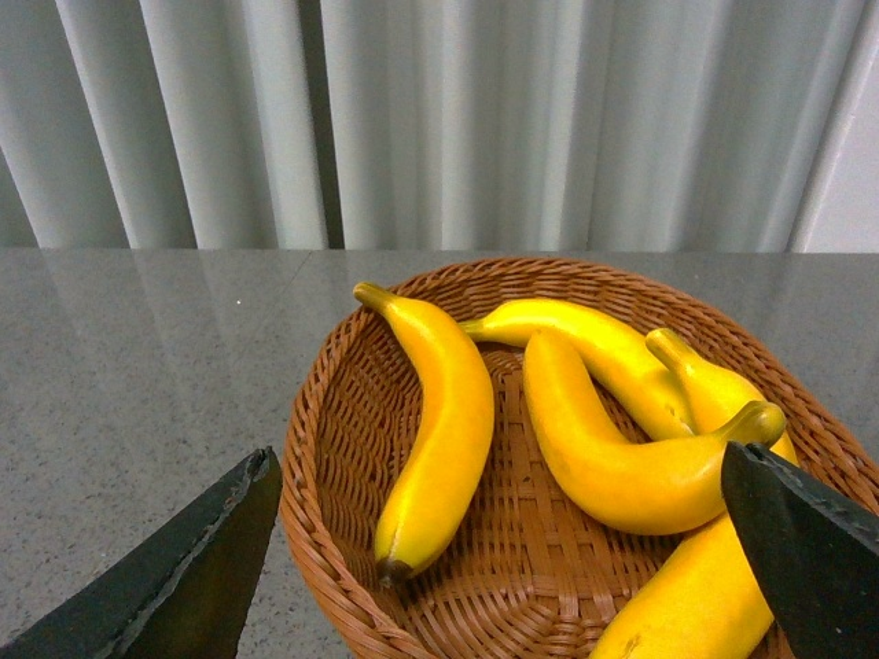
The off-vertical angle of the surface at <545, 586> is 88 degrees.
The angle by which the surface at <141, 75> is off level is 89 degrees.
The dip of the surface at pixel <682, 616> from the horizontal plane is 10 degrees.
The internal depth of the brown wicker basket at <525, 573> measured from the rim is 59 millimeters.
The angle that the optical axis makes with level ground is 30 degrees.
